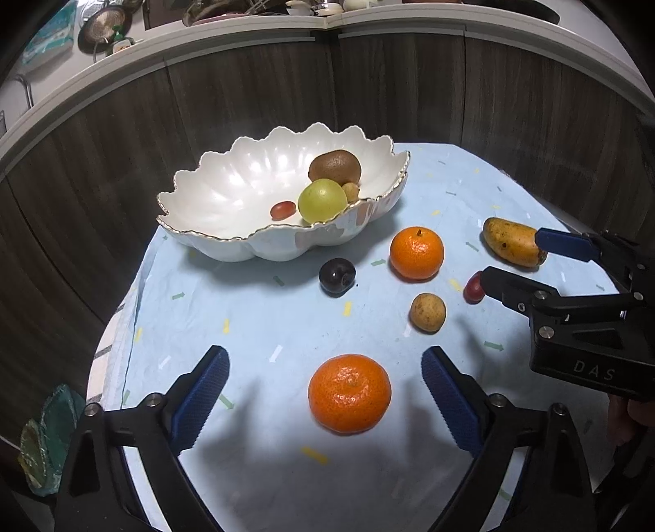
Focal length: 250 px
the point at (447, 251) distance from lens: 22 cm
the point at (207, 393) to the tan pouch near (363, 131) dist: not visible
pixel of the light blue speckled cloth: (254, 327)
